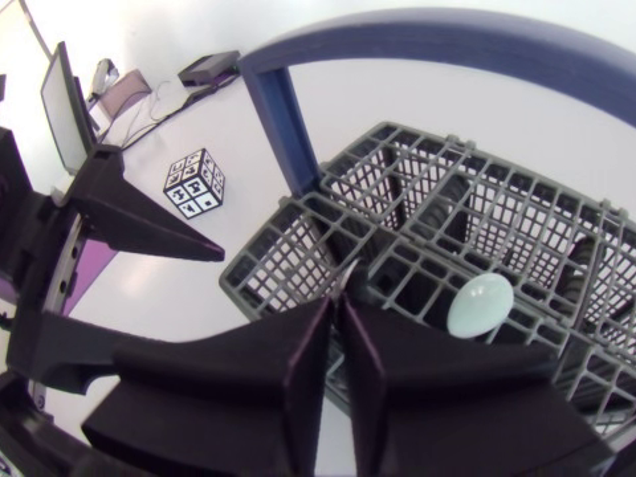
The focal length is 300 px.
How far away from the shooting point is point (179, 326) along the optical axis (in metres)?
0.295

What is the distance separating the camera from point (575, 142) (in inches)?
10.22

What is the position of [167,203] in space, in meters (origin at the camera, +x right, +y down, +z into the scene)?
(-0.243, -0.054, 0.441)

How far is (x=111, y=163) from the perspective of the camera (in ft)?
0.437

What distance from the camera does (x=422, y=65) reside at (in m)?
0.459

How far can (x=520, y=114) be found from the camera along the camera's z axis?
31.5cm

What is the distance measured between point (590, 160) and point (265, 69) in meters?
0.370

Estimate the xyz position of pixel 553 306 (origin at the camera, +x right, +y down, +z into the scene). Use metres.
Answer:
(0.094, 0.029, 0.093)

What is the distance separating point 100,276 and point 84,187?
0.379 metres

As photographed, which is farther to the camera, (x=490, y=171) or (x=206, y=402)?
(x=490, y=171)

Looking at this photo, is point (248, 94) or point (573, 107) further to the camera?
point (248, 94)

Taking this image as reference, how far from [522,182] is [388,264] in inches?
3.43

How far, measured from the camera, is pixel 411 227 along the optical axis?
13.1 centimetres

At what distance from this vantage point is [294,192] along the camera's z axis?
165 millimetres

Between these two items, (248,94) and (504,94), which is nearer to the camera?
(504,94)

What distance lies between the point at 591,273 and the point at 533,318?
40 millimetres

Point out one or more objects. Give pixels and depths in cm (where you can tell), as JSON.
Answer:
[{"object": "blue handle", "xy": [286, 119], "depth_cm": 12.7}, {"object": "basket", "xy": [512, 241]}, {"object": "spoon bowl", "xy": [480, 305], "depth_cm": 8.2}]

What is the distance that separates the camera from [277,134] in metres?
0.130
